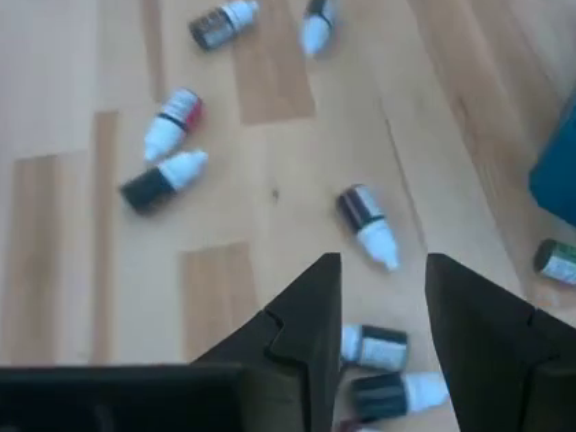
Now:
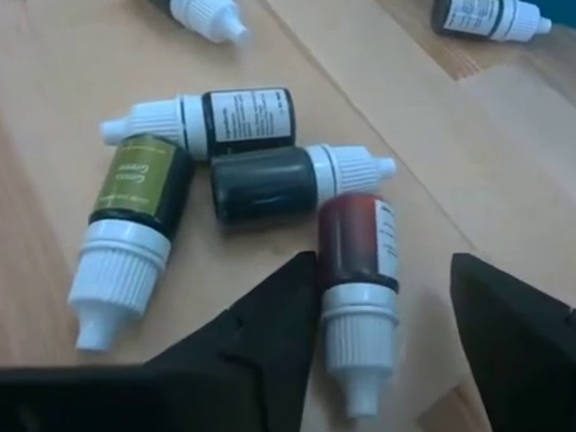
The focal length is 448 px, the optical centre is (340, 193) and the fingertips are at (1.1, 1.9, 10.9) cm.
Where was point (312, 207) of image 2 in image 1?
[403, 409]
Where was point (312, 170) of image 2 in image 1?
[407, 392]
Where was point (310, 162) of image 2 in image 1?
[407, 388]
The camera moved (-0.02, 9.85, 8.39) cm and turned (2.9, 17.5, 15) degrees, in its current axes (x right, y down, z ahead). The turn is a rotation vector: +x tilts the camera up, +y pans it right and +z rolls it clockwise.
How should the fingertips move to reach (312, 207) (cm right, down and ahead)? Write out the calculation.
In image 1: (403, 409)
Lens distortion: small
Without the rotation = (403, 409) rotated by (-2.9, -17.5, -15) degrees = (324, 428)
Parallax in y = 428 - 207 = 221 px
Pixels from centre = 428 - 193 = 235 px
Depth = (focal length * move down - pixels from centre * move ahead) / parallax = (448 * 9.85 - 235 * 8.39) / 221 = (4412.8 - 1971.65) / 221 = 2441.15 / 221 = 11.0 cm
Right of the camera = (x - centre x) * depth / focal length = (312 - 340) * 11.0 / 448 = -0.7 cm
Down from the camera = (y - centre y) * depth / focal length = (207 - 193) * 11.0 / 448 = 0.3 cm
From the fingertips = (right, down, depth) - fingertips = (-0.7, 0.3, 11.0) - (1.1, 1.9, 10.9) = (-1.8, -1.6, 0.1) cm
Is that point where the fingertips would close? maybe
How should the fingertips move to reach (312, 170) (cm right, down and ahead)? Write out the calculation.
In image 1: (407, 392)
Lens distortion: small
Without the rotation = (407, 392) rotated by (-2.9, -17.5, -15) degrees = (324, 410)
Parallax in y = 410 - 170 = 240 px
Pixels from centre = 410 - 193 = 217 px
Depth = (focal length * move down - pixels from centre * move ahead) / parallax = (448 * 9.85 - 217 * 8.39) / 240 = (4412.8 - 1820.63) / 240 = 2592.17 / 240 = 10.8 cm
Right of the camera = (x - centre x) * depth / focal length = (312 - 340) * 10.8 / 448 = -0.7 cm
Down from the camera = (y - centre y) * depth / focal length = (170 - 193) * 10.8 / 448 = -0.6 cm
From the fingertips = (right, down, depth) - fingertips = (-0.7, -0.6, 10.8) - (1.1, 1.9, 10.9) = (-1.8, -2.5, -0.1) cm
Is that point where the fingertips would close? no
